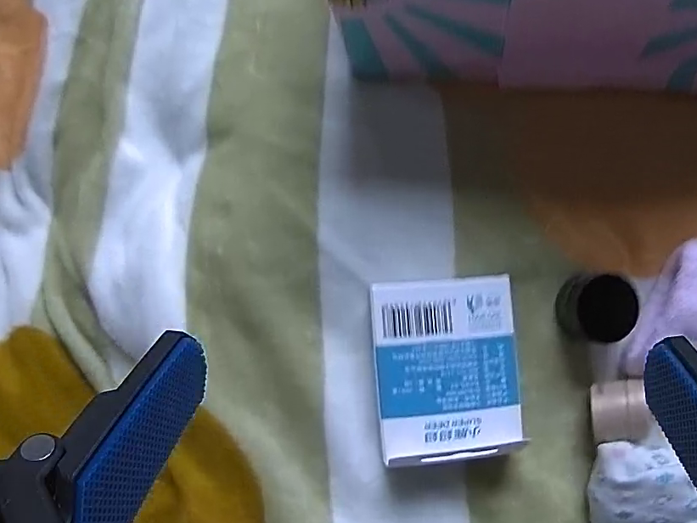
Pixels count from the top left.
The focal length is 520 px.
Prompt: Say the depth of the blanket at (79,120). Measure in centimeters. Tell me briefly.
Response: From where the picture was taken, the blanket at (79,120) is about 29.0 centimeters away.

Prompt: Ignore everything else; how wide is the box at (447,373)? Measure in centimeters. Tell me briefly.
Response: The real-world width of the box at (447,373) is close to 6.2 centimeters.

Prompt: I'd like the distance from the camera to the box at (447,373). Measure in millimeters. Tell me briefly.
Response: Relative to the camera, the box at (447,373) sits at a depth of 218 millimeters.

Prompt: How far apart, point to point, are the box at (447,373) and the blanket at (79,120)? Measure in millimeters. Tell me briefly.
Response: The blanket at (79,120) lies at a distance from the box at (447,373) of about 283 millimeters.

